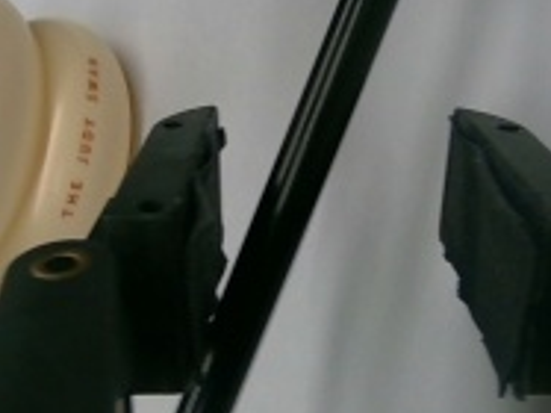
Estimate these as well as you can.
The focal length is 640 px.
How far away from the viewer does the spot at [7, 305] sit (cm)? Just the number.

7.0

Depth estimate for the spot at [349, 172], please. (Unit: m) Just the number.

0.148

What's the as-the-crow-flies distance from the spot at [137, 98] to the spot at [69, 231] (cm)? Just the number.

5.4

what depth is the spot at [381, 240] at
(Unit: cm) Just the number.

13.8

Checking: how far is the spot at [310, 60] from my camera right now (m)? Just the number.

0.163

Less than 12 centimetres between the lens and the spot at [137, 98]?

nope

